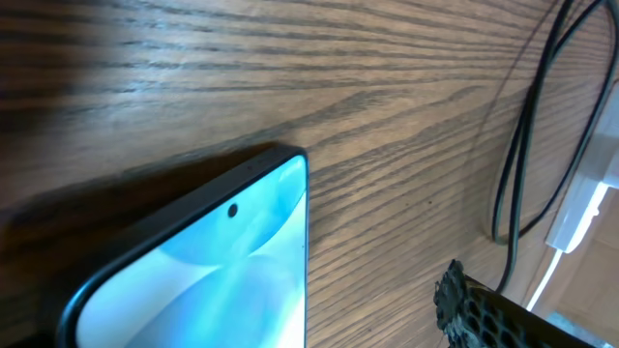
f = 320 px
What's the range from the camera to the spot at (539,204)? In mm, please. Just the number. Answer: 318
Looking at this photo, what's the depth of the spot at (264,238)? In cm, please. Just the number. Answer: 9
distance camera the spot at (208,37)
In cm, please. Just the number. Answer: 8
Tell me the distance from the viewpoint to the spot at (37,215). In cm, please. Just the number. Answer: 7
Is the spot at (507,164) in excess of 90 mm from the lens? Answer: Yes.
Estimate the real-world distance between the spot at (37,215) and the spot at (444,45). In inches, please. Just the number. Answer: 6
